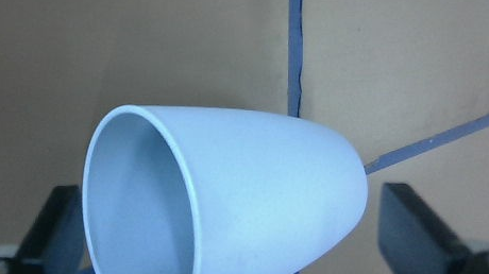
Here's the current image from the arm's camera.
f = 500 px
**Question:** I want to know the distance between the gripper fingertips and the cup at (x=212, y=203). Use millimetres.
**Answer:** My estimate: 9mm.

